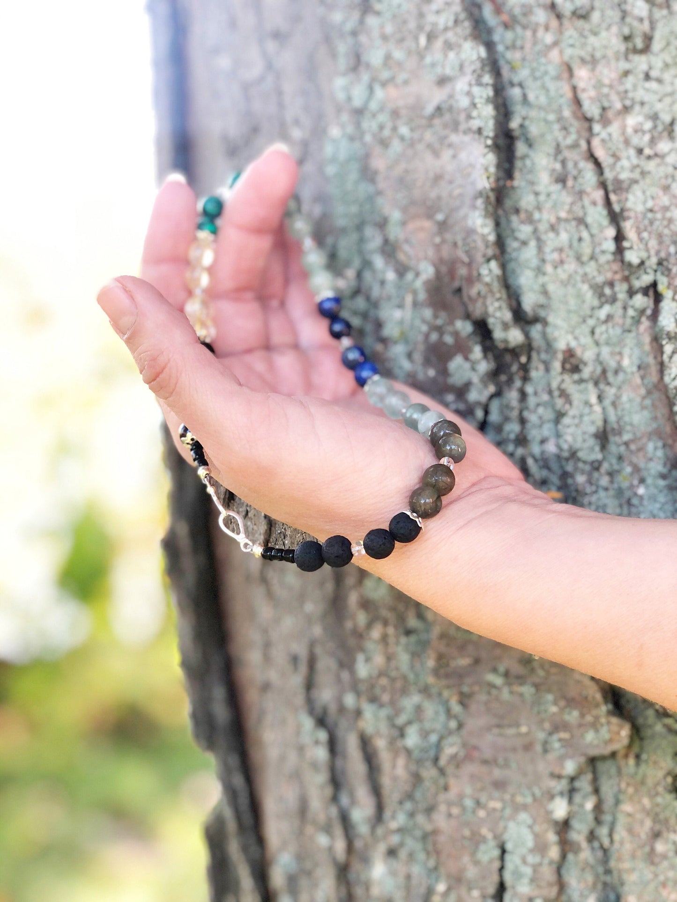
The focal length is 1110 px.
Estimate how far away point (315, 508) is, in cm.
34.6
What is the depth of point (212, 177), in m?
0.475
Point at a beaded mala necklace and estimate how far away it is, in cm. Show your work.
Location: (363, 376)
Opposite edges: (214, 195), (395, 541)
Apparent size = sqrt((395 - 214)^2 + (541 - 195)^2) = 390 px
Actual size: about 13.5 cm
Distance from the camera = focal length * actual size / apparent size = 1110 * 13.5 / 390 = 38.4 cm
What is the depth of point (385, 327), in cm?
42.0
